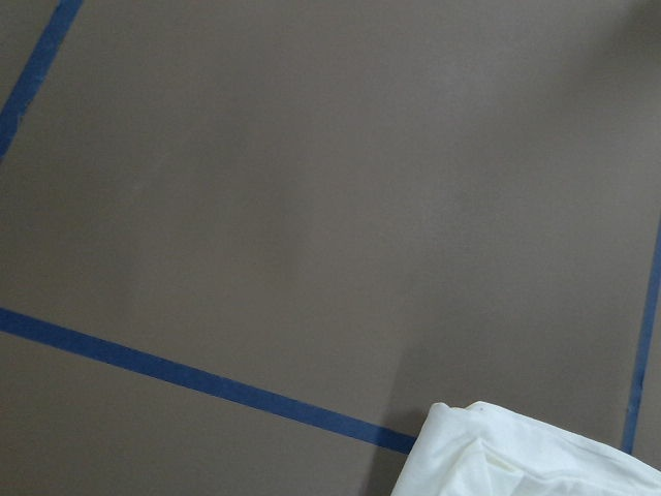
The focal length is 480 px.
Of the spot at (x=27, y=169) and the spot at (x=567, y=49), the one sitting further away is the spot at (x=567, y=49).
The picture puts the spot at (x=358, y=168) at a depth of 27.6 cm.
Relative to the camera, the spot at (x=256, y=187) sits at a depth of 25.8 cm.
Measured from the camera, the spot at (x=372, y=228) is 27.3 cm away.
Comparing how far the spot at (x=600, y=300) and the spot at (x=16, y=323) are from the camera, the farther is the spot at (x=600, y=300).
Measured in 3D, the distance from the spot at (x=16, y=323) to the spot at (x=600, y=300) is 33.2 cm.
